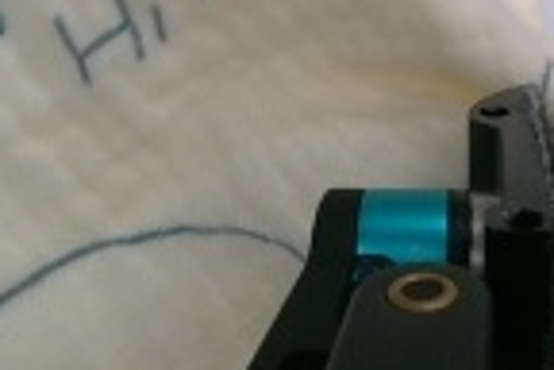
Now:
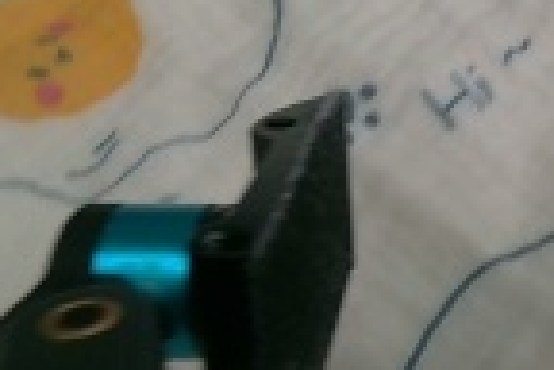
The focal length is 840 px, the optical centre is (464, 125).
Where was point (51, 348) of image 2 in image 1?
on the gripper
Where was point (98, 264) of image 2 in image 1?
on the gripper
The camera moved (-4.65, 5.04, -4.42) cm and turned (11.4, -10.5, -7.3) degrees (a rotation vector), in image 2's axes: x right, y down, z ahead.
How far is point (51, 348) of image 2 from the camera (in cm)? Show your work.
In image 1: it moves with the camera, so can't triangulate
Depth ≈ 6.0 cm
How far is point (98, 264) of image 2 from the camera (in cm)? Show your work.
In image 1: it moves with the camera, so can't triangulate
Depth ≈ 7.3 cm
